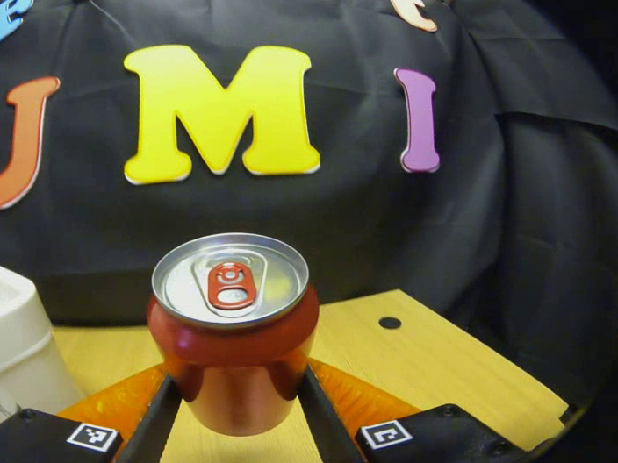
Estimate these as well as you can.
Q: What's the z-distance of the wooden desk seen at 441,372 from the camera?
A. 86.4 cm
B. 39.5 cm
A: B
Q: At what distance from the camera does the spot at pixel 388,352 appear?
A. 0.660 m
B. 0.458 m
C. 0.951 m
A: B
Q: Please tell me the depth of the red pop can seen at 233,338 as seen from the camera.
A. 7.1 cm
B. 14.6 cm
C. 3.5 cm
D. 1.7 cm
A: A
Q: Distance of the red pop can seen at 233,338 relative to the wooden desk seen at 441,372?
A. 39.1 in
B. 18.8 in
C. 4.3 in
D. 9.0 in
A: B
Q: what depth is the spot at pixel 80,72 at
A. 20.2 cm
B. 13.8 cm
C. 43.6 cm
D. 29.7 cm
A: D
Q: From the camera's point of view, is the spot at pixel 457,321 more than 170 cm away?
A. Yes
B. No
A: B
